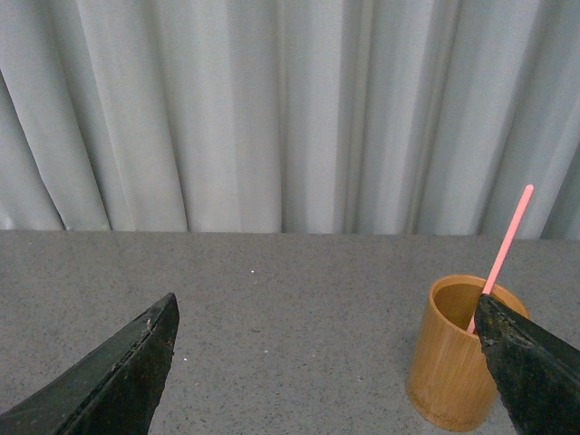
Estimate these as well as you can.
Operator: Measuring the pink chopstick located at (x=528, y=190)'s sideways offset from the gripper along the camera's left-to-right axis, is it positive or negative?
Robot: Positive.
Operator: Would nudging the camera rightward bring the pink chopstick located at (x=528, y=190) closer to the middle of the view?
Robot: Yes.
